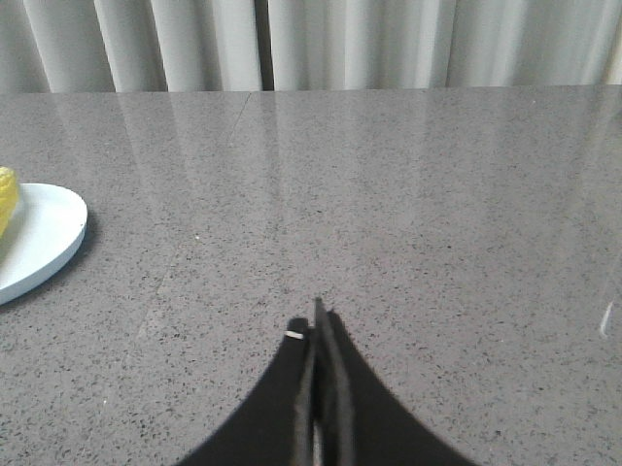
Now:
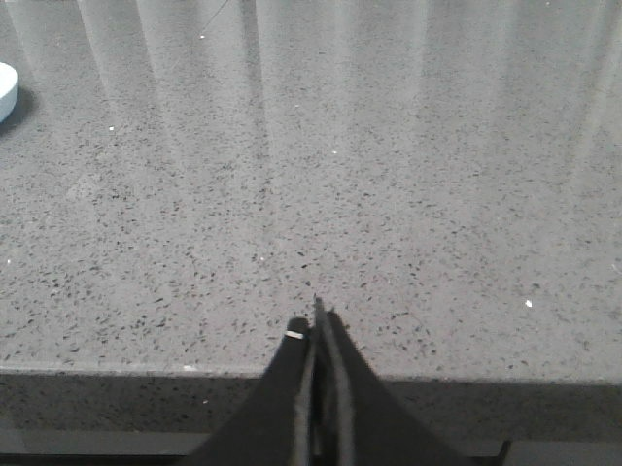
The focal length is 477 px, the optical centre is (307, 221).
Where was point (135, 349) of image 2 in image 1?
out of view
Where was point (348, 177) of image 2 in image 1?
[358, 315]
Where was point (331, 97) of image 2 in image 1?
[343, 222]
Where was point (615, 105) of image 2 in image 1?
[579, 236]
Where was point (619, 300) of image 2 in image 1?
[558, 447]
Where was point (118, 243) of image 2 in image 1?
[184, 384]
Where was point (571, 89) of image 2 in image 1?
[544, 216]
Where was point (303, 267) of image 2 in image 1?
hidden
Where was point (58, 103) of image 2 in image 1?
[118, 227]
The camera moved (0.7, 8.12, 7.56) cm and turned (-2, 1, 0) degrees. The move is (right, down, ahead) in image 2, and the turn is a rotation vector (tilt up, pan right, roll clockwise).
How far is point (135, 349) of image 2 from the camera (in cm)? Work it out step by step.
Match in image 1: out of view, so can't triangulate
Estimated depth: about 17.7 cm
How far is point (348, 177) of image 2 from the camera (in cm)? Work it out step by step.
Match in image 1: (358, 315)
Lens distortion: small
With the camera's turn undone = (358, 315) rotated by (2, -1, 0) degrees = (349, 298)
Parallax in y = 298 - 177 = 121 px
Pixels from centre = 298 - 221 = 77 px
Depth = (focal length * move down - pixels from centre * move ahead) / parallax = (477 * 8.12 - 77 * 7.56) / 121 = (3873.24 - 582.12) / 121 = 3291.12 / 121 = 27.2 cm
